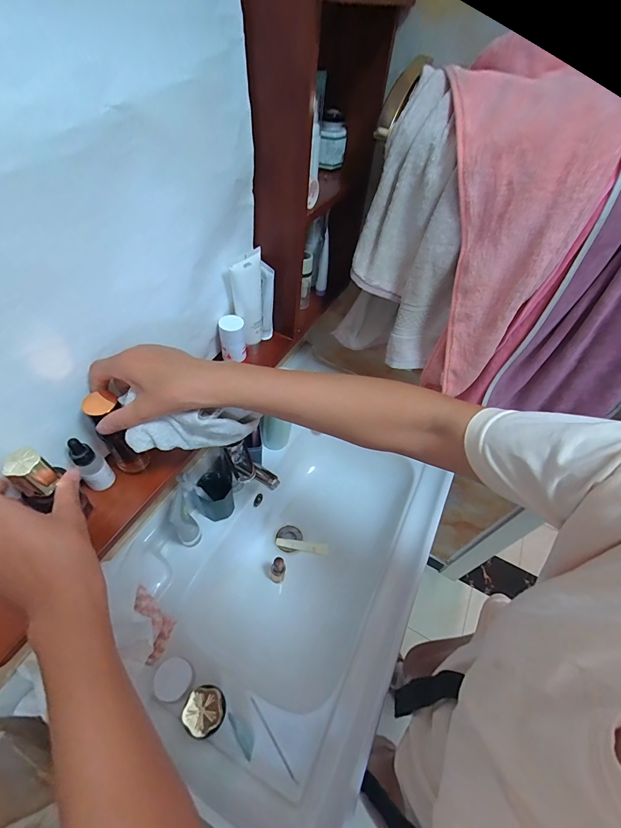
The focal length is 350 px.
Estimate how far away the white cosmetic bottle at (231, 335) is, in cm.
53.2
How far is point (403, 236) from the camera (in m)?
0.472
